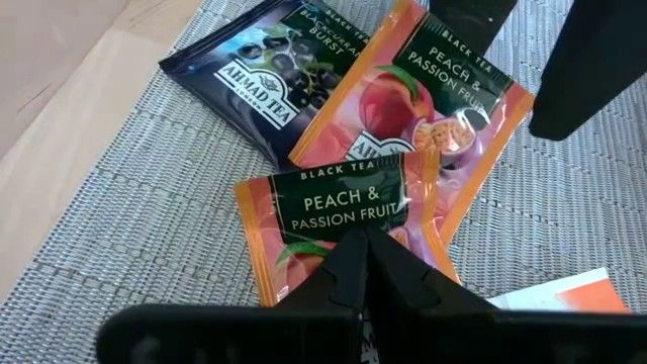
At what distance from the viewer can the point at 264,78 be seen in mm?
124

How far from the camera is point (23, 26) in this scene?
0.115 m

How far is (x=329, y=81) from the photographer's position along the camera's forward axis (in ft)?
0.422

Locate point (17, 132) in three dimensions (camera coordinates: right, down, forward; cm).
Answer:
(-9.6, -1.6, 10.1)

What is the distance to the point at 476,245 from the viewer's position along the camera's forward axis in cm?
11.9

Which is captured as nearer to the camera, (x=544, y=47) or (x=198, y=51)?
(x=198, y=51)

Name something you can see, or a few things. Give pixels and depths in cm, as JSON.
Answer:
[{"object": "peach sachet", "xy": [339, 206], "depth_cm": 10.3}, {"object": "coarse woven grey mat", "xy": [132, 233], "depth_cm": 9.6}]

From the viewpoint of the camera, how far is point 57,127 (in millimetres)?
104

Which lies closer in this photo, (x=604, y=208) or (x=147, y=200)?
(x=147, y=200)

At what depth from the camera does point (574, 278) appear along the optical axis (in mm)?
118

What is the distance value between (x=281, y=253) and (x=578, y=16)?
96 mm

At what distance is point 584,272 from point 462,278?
0.166 feet

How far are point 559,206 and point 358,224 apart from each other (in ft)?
0.302

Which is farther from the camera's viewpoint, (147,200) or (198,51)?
(198,51)

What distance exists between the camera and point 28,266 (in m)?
0.088

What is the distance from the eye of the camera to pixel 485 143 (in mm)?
121

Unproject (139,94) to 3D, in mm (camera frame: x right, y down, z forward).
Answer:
(-66, -32, 114)

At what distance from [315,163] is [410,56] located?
0.054 m
